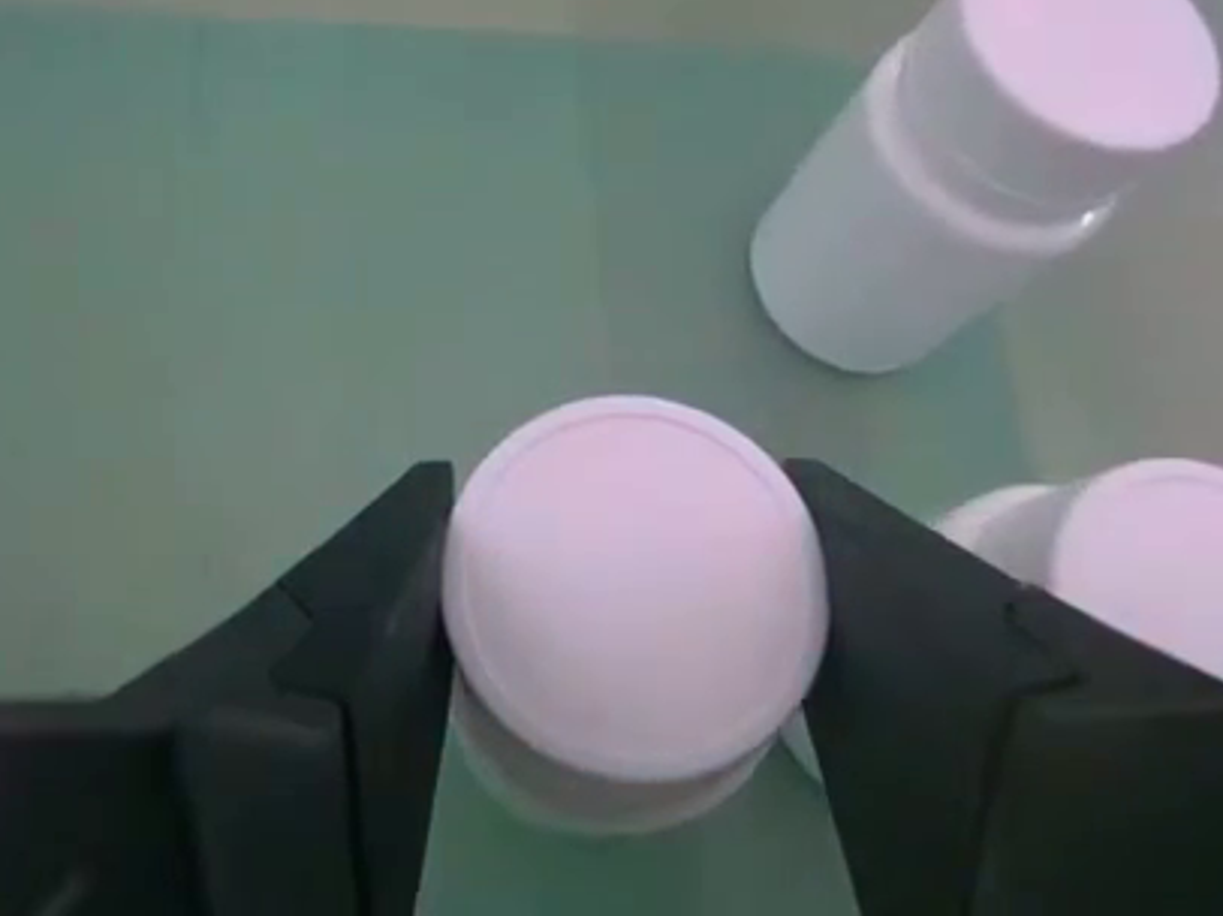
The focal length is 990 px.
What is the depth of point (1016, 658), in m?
0.066
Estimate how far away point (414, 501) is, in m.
0.096
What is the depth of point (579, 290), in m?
0.176
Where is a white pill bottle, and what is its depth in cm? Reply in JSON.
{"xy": [634, 595], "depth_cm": 8.7}
